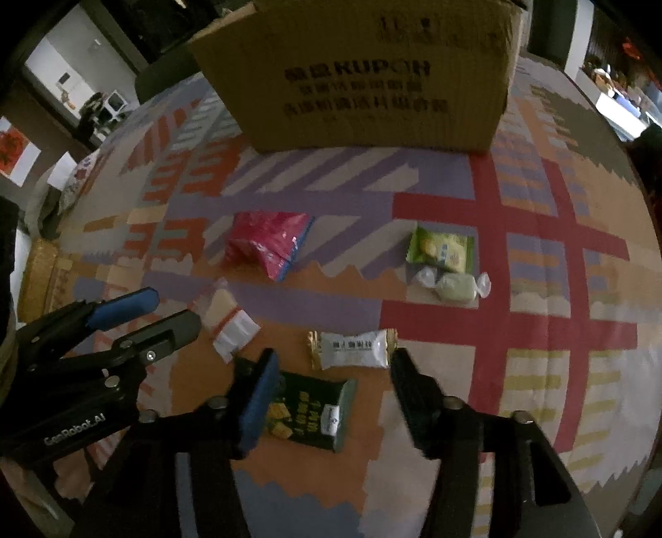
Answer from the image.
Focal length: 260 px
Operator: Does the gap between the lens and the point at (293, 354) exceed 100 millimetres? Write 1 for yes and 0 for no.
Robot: 1
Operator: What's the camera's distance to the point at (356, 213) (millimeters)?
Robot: 194
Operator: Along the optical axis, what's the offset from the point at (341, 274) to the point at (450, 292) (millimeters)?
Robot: -30
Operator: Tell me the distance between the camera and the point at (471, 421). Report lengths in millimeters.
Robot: 65
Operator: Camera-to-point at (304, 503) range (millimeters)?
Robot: 137
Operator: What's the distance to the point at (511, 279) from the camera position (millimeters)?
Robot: 153
